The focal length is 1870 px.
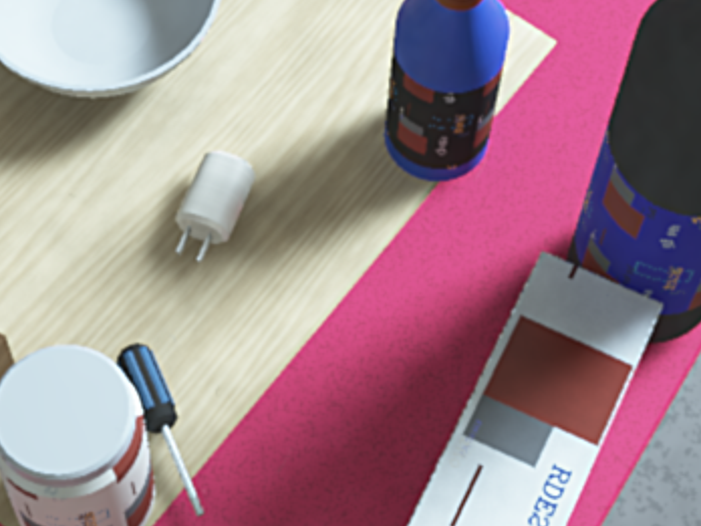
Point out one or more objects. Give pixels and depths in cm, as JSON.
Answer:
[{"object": "screwdriver", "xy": [156, 404], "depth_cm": 100.1}, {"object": "bottle", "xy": [446, 69], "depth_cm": 97.9}]

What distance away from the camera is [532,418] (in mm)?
951

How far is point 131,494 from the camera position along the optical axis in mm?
930

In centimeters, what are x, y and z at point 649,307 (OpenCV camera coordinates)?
(15.7, 2.3, 98.0)

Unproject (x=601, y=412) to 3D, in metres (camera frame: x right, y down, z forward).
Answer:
(0.128, 0.076, 0.954)

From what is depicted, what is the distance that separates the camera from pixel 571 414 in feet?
3.126

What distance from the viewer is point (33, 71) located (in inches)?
42.80

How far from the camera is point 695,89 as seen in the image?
829mm

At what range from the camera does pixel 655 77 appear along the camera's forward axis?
0.842m

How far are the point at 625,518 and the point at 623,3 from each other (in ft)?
2.424

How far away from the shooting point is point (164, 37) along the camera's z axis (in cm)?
111.7

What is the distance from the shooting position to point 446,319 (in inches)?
41.30

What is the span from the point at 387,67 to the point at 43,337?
26.2 cm
